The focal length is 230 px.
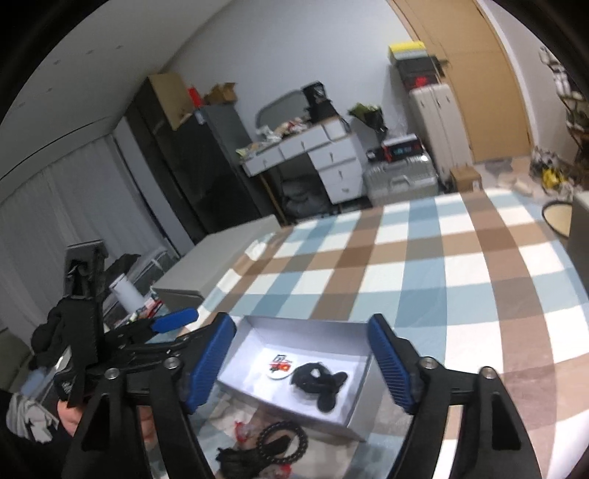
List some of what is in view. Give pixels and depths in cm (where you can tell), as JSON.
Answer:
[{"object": "white open box", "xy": [362, 402], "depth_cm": 13.5}, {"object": "black bead bracelet", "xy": [283, 441]}, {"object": "checked tablecloth", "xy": [423, 265], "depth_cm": 29.8}, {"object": "black hair tie", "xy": [318, 381]}]

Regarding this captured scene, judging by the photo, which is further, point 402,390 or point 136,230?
point 136,230

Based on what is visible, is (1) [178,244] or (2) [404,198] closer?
(2) [404,198]

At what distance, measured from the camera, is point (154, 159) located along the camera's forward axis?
86.52 inches

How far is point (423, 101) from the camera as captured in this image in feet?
3.379

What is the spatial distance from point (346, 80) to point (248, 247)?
1.802 m

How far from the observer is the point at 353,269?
372 millimetres

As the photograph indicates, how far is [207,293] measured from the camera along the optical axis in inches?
19.31

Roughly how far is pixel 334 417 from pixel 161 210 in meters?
3.233

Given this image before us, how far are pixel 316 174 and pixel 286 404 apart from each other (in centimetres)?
207.0

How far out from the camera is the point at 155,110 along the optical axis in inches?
69.70

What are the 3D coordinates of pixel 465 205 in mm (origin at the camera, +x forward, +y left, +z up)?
(363, -333, 103)

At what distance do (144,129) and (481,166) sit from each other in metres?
3.597

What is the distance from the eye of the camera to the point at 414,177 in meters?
1.191

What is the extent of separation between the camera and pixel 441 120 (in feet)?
3.462

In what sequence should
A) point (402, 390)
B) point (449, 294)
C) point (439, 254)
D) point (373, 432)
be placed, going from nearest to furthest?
point (402, 390) < point (373, 432) < point (449, 294) < point (439, 254)

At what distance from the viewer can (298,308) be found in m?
0.351

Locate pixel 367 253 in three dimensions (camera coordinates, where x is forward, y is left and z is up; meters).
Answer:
(0.393, -0.119, 0.004)
